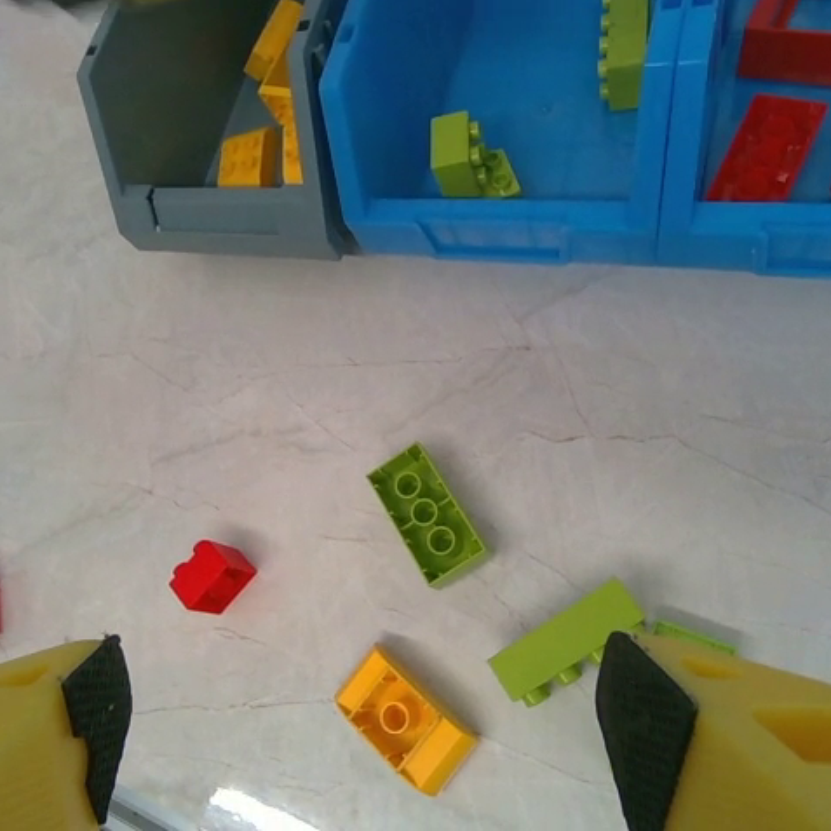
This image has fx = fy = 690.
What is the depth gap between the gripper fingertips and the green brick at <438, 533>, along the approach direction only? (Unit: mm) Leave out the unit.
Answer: 198
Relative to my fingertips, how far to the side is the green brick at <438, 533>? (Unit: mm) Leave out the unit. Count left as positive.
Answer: -39
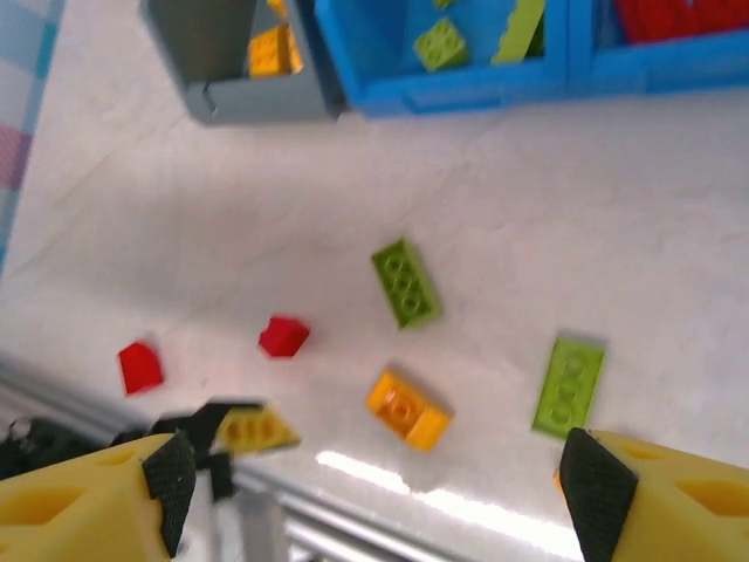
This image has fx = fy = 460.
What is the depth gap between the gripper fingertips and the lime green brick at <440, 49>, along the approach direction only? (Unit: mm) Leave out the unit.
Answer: 329
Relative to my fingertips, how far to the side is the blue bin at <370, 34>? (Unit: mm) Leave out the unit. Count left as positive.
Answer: 2
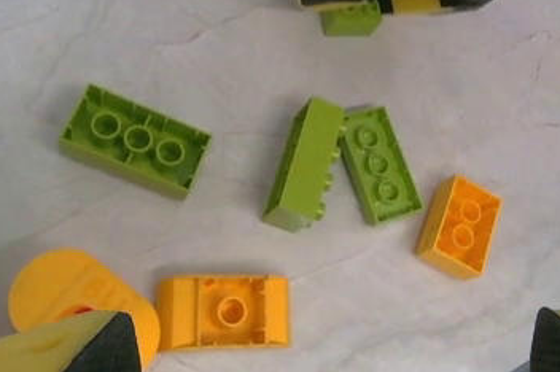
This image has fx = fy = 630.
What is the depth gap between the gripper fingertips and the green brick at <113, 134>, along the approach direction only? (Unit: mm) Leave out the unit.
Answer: 187
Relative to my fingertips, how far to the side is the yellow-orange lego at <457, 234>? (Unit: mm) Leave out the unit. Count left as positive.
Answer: -70
